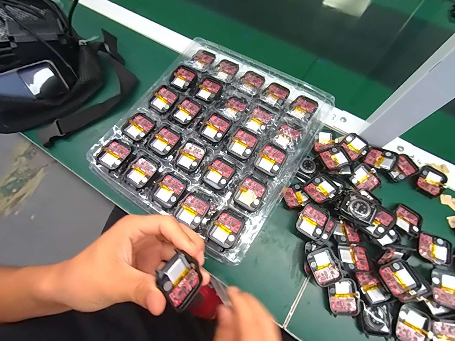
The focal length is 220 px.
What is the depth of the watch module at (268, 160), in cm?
30.4
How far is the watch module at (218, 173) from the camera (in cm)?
30.1
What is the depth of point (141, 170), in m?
0.305
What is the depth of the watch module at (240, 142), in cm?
31.5
